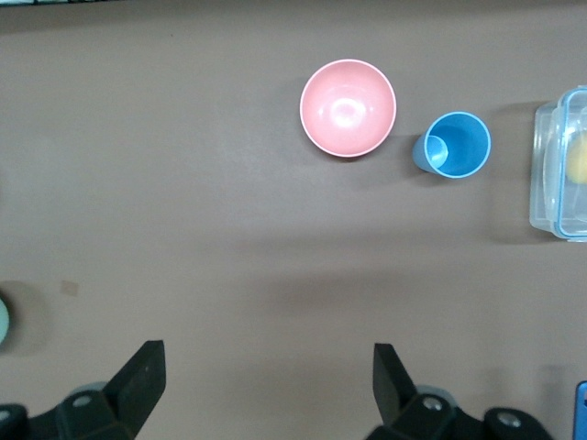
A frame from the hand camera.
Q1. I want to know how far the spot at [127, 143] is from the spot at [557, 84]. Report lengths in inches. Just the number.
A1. 26.5

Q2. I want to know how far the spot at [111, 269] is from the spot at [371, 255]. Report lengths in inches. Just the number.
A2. 17.0

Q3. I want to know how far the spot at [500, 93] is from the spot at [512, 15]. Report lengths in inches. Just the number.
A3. 4.5

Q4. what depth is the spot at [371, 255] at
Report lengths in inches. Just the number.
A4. 22.4

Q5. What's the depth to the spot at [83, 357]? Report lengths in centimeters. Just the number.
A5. 60.8

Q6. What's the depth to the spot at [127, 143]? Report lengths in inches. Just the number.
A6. 22.5

